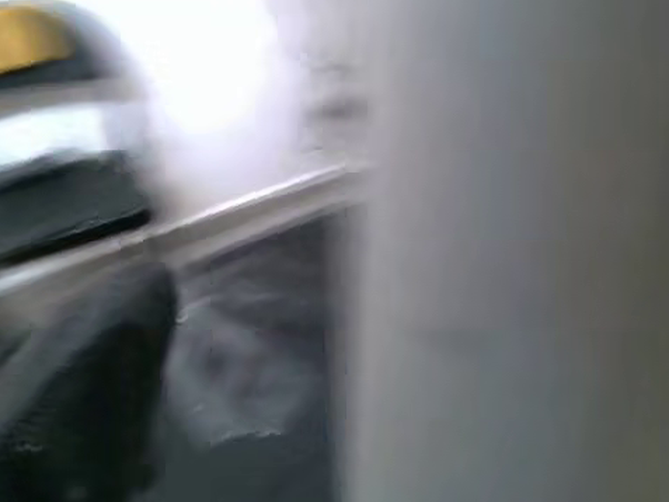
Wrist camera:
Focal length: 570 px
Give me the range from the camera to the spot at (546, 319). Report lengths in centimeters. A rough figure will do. The spot at (546, 319) sits about 6 cm away.
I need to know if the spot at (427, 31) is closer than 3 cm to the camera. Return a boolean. False
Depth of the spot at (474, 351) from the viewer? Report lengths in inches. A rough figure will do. 3 in or so.
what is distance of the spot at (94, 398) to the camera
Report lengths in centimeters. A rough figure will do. Approximately 7 cm.
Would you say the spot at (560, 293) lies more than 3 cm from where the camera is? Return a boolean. True
